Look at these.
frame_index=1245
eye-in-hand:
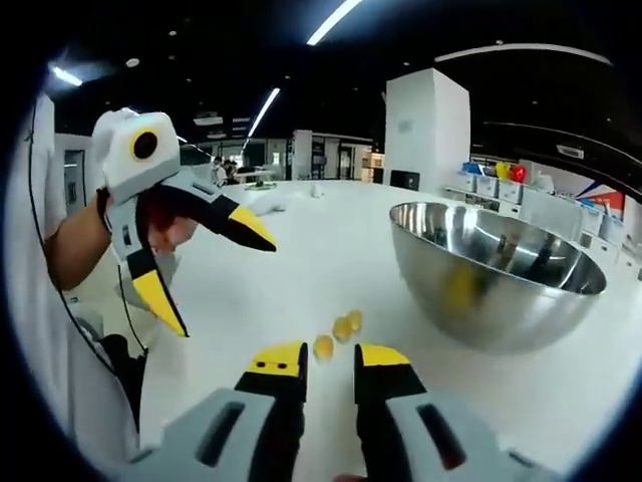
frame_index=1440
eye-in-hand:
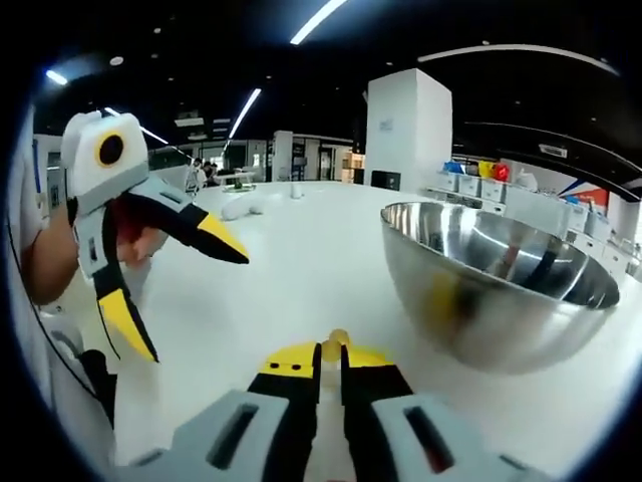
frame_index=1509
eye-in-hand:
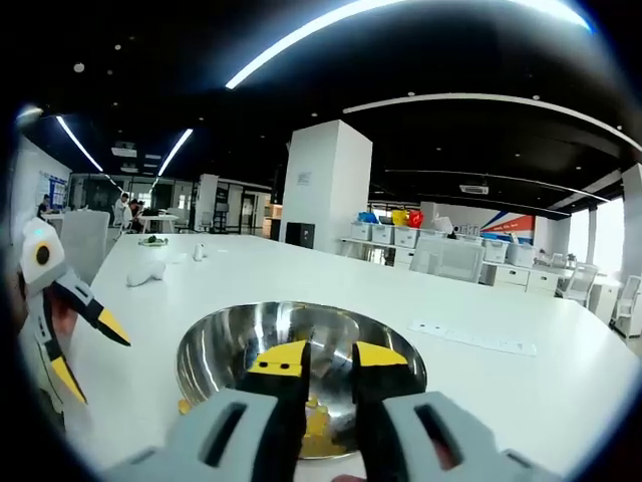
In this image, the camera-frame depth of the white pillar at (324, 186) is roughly 2877 millimetres.
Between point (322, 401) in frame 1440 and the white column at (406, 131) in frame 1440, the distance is 2999 millimetres.
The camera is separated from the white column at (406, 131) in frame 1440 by 2435 millimetres.
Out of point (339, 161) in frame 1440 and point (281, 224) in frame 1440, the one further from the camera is point (339, 161) in frame 1440.
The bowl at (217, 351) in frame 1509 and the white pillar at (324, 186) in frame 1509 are 2857 millimetres apart.
